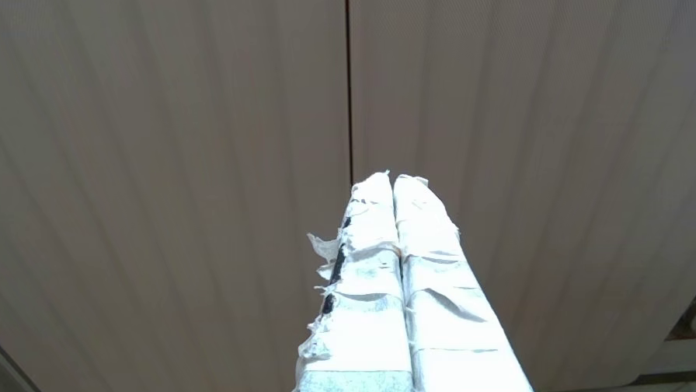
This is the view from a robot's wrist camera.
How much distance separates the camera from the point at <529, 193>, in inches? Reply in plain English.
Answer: In camera coordinates, the point at <529, 193> has a depth of 18.7in.
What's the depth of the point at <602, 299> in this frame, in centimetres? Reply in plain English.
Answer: Seen from the camera, the point at <602, 299> lies at a depth of 59.4cm.
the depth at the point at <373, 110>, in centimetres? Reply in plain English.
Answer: The point at <373, 110> sits 40.4cm from the camera.
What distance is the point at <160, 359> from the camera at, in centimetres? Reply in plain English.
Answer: The camera is separated from the point at <160, 359> by 62.0cm.
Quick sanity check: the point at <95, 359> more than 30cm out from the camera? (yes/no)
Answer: Yes.
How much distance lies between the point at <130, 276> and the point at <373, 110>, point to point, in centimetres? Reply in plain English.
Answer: Measured in 3D, the distance from the point at <130, 276> to the point at <373, 110> is 30.5cm.
